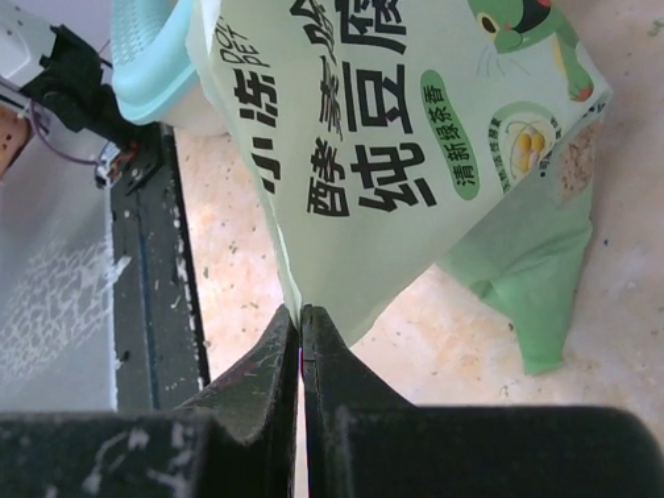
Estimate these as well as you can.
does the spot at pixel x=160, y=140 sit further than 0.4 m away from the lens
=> yes
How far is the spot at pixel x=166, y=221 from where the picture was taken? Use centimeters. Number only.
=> 55.5
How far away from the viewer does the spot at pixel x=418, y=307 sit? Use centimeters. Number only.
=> 32.9
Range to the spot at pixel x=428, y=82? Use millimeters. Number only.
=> 173
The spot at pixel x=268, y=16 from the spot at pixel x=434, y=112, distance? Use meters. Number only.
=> 0.063
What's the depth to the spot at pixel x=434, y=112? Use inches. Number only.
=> 6.8
